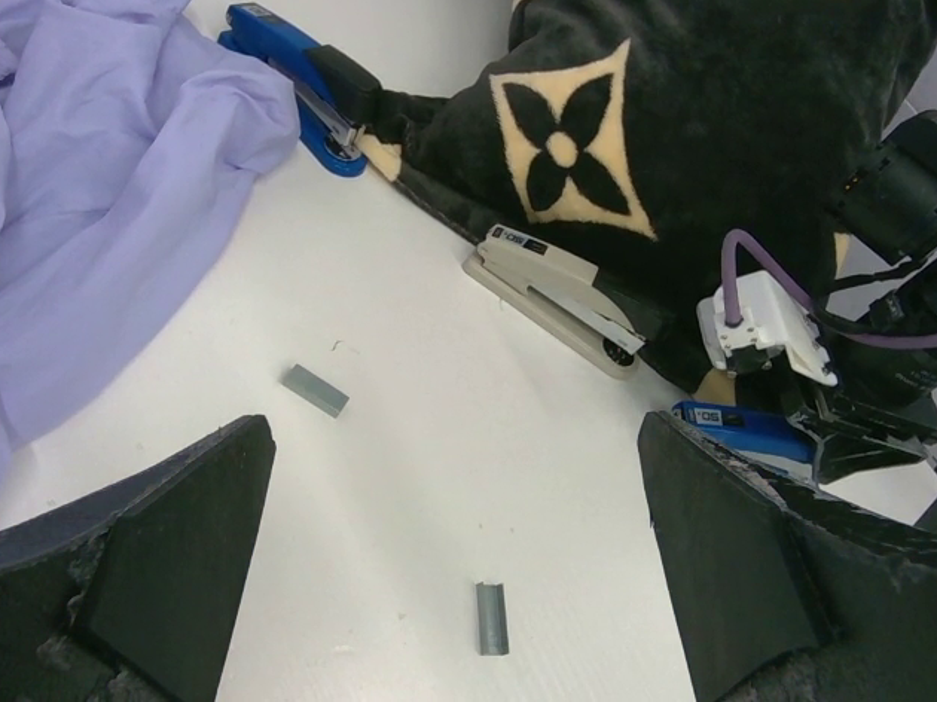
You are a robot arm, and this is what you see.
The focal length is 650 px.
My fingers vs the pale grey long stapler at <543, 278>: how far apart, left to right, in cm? It's 6.0cm to the right.
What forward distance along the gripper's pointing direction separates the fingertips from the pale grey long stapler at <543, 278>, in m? Something like 0.246m.
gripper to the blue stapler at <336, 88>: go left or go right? Confirmed: left.
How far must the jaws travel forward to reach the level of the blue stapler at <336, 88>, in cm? 33.3cm in the pointing direction.
